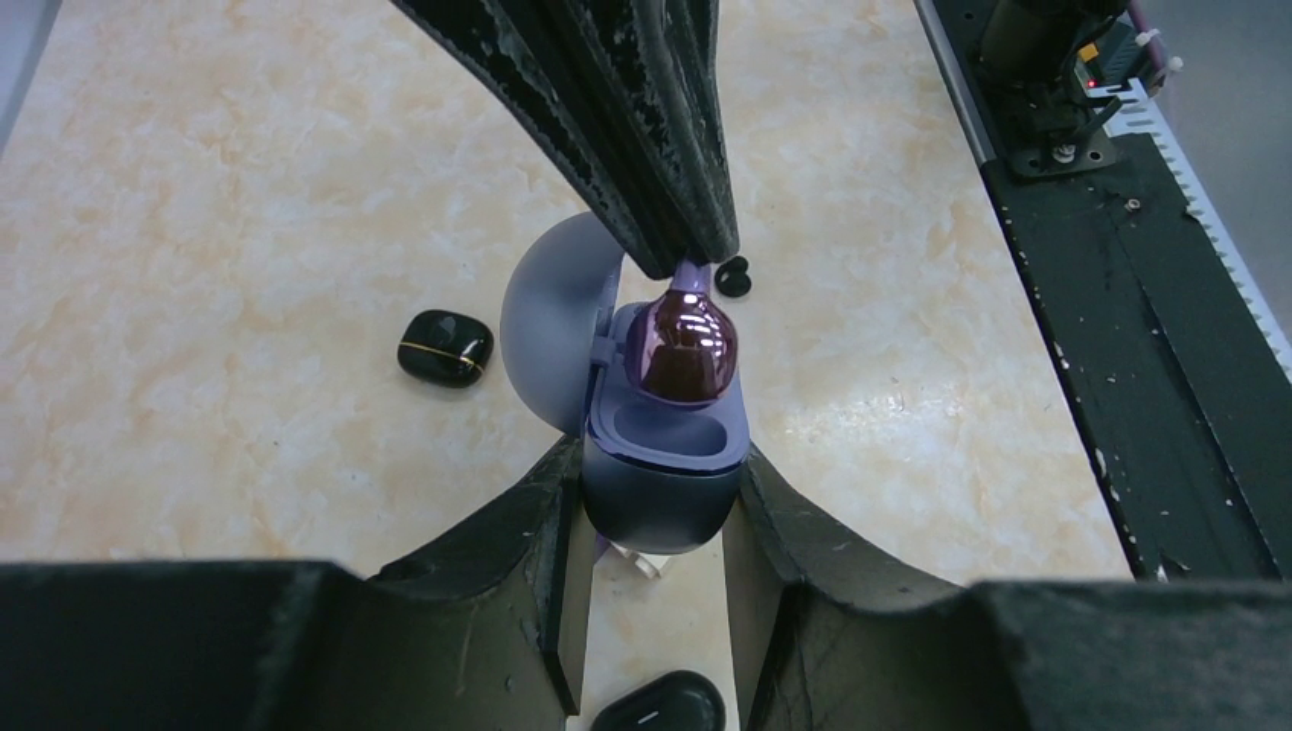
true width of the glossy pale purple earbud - 0.7 inches
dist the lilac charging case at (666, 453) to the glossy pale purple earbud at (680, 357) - 0.6 inches
